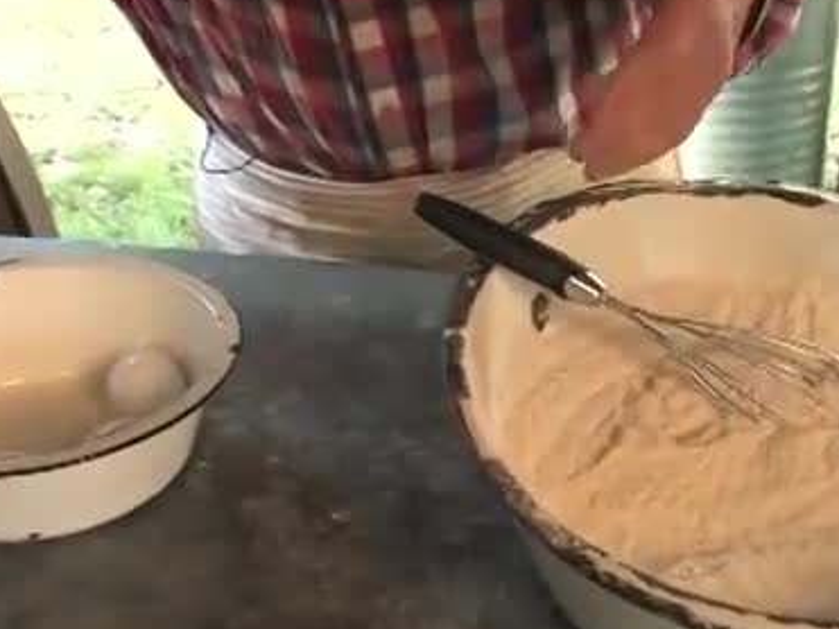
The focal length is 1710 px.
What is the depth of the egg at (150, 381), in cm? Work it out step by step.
Opposite edges: (103, 382), (187, 382)
Real size ≈ 3.6 cm
Size in the image = 187 - 103 = 84 px
Distance from the camera = focal length · real size / size in the image = 1710 · 3.6 / 84 = 73.3 cm
